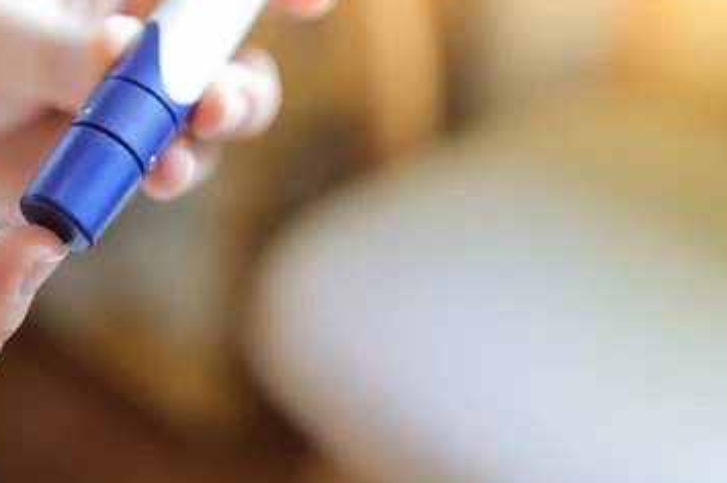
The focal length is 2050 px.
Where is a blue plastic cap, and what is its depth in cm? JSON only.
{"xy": [105, 152], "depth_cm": 37.2}
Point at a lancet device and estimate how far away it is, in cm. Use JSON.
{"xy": [183, 48], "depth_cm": 40.1}
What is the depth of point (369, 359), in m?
0.556
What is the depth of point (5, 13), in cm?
44.7
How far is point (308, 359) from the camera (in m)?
0.570
